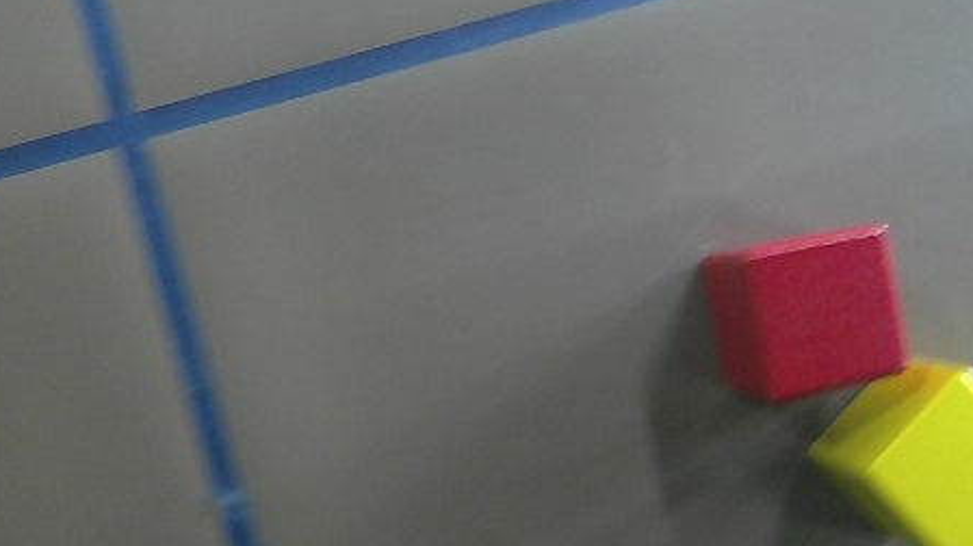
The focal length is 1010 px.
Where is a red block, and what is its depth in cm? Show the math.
Location: (807, 306)
Endpoints: (716, 333), (897, 298)
Size in pixels = √((897 - 716)² + (333 - 298)²) = 184 px
True size ≈ 6.3 cm
Depth = focal length × true size / size in pixels = 1010 × 6.3 / 184 = 34.6 cm
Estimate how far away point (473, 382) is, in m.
0.36
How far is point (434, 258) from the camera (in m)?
0.36
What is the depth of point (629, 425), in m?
0.37
